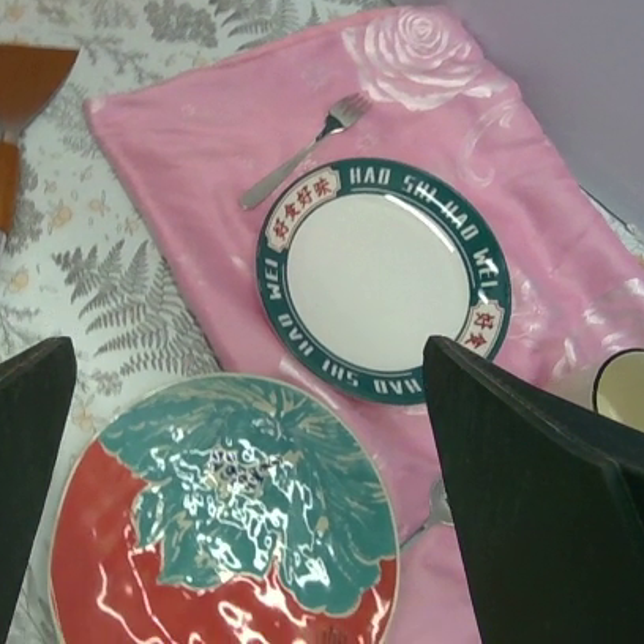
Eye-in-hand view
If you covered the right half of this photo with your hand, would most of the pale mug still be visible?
No
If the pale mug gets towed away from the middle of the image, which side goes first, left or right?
Right
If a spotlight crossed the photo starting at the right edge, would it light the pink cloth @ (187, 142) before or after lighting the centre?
After
